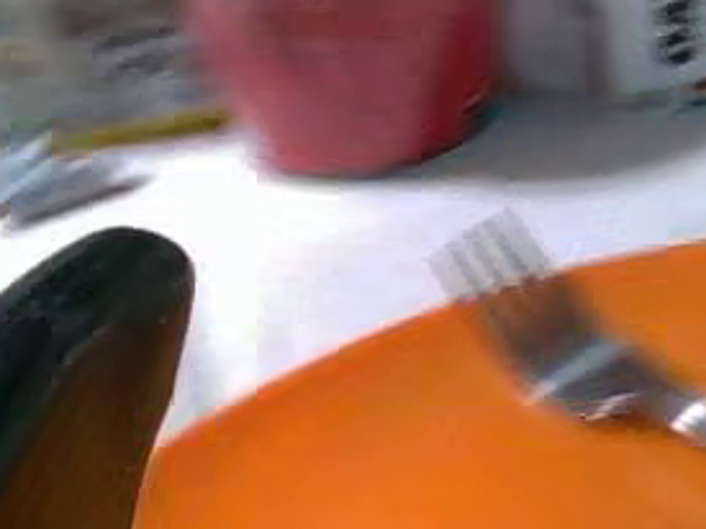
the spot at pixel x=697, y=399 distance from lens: 8.9 in.
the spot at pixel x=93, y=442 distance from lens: 3.2 in.
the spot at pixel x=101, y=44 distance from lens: 16.4 in.
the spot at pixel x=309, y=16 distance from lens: 13.1 in.
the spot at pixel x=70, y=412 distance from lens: 3.0 in.
